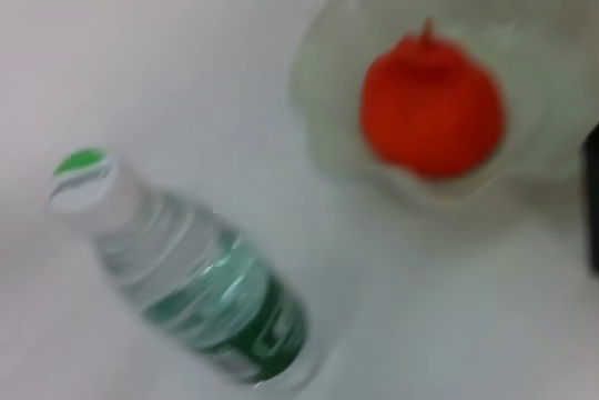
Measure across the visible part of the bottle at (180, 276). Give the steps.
Real span ≈ 5.5 cm
Edge pixels: (148, 321), (222, 220)
Apparent span = sqrt((222 - 148)^2 + (321 - 220)^2) = 125 px
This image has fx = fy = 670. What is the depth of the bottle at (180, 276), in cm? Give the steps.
Depth = focal length * real span / apparent span = 670 * 5.5 / 125 = 29.5 cm
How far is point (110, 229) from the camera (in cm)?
25.1
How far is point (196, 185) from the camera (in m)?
0.478
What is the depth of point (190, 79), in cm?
53.7
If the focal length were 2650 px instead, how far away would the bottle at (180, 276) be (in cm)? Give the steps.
Depth = focal length * real span / apparent span = 2650 * 5.5 / 125 = 116.6 cm
